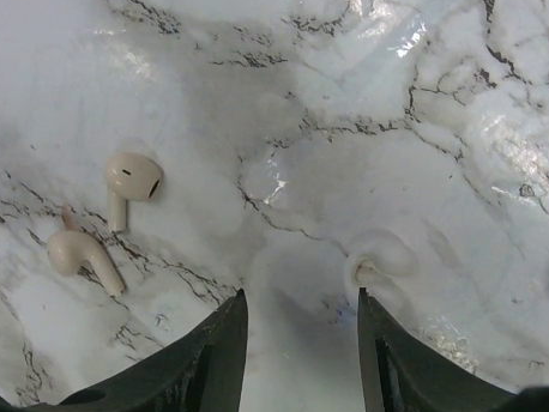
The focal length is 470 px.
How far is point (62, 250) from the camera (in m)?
0.165
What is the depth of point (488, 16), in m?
0.137
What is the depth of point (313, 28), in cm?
14.4
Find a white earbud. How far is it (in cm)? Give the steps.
Location: (71, 249)
Endpoints: (47, 243), (116, 272)
Apparent size = √((116 - 47)² + (272 - 243)²) = 75 px
Real size ≈ 2.5 cm
Depth = focal length · real size / apparent size = 470 · 2.5 / 75 = 15.7 cm
